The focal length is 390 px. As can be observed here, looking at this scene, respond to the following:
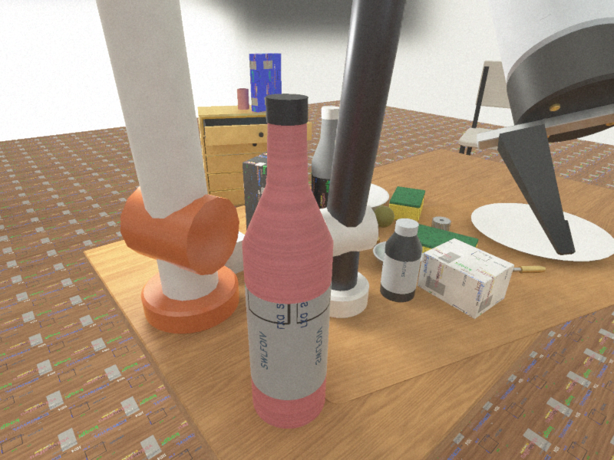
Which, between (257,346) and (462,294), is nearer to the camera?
(257,346)

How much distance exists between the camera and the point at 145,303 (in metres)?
0.490

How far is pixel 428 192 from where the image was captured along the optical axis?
945mm

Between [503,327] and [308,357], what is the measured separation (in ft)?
1.013

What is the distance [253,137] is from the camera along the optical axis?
2.017 meters

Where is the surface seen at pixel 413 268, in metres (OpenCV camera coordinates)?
(0.146, 0.053, 0.528)

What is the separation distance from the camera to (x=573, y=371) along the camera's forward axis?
126.0 centimetres

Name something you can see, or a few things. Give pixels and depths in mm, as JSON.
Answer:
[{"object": "gear", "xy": [441, 223], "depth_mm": 747}, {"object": "plate", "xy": [532, 238], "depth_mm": 724}, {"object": "sponge", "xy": [407, 203], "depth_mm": 773}, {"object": "plug", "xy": [529, 269], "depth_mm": 619}]

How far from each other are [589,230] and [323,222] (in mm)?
686

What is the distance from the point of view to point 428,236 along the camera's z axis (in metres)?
0.675

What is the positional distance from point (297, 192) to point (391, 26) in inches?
7.24

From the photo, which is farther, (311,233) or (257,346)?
(257,346)

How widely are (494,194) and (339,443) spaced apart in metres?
0.778

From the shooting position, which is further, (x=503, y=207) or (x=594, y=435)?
(x=594, y=435)

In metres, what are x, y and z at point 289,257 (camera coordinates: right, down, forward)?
(-0.013, 0.020, 0.287)

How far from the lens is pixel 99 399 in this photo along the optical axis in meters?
1.136

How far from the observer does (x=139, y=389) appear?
1168 millimetres

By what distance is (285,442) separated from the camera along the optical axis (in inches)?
14.20
